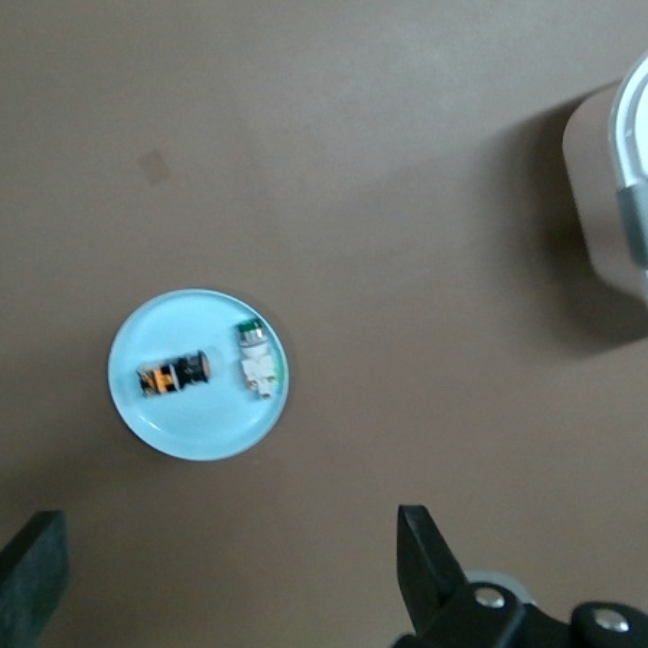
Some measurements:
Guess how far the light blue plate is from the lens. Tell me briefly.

From the lens, the light blue plate is about 60.2 centimeters away.

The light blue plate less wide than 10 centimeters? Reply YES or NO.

NO

